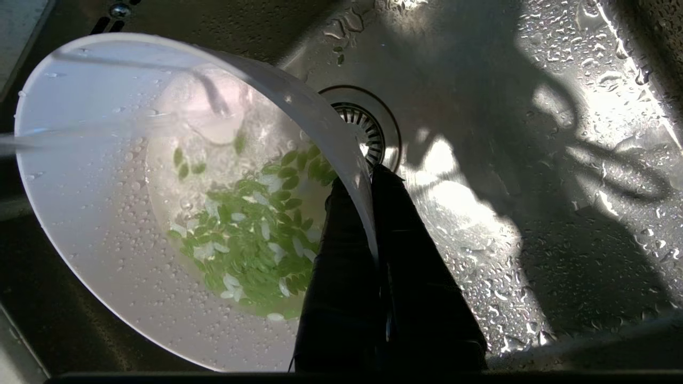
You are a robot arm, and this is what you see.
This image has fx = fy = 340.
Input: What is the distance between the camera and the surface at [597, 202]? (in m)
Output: Depth: 0.262m.
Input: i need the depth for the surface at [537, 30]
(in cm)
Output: Roughly 24.0cm.
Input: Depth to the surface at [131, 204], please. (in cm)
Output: Maybe 17.6cm.
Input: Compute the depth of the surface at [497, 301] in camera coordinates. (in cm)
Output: About 31.6cm from the camera.
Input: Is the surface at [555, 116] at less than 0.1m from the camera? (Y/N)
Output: N
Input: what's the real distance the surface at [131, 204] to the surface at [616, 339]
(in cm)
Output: Somewhere around 37.0cm.
